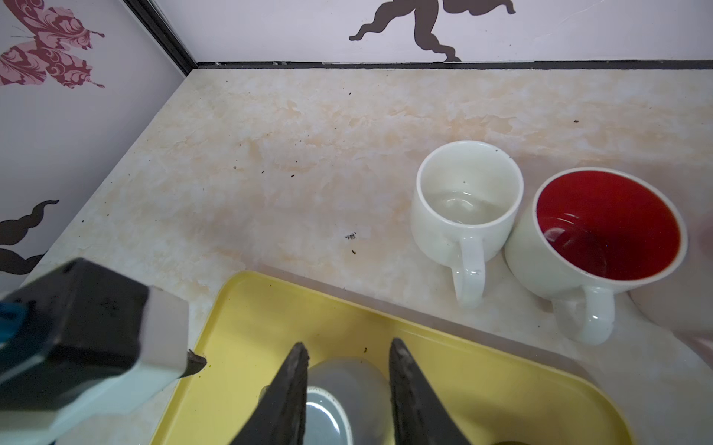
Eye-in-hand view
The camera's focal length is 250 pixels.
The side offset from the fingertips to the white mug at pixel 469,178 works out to 12.7 centimetres right.
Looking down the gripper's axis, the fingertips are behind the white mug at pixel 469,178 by 19.2 centimetres.
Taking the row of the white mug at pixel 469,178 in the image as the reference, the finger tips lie below it.
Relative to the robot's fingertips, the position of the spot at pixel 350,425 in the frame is lower.
